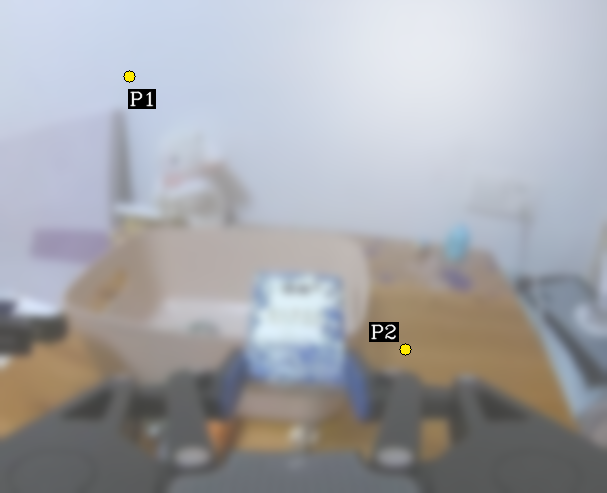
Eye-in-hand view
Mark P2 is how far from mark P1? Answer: 809 millimeters
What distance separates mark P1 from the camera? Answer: 675 millimeters
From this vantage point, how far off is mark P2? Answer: 405 millimeters
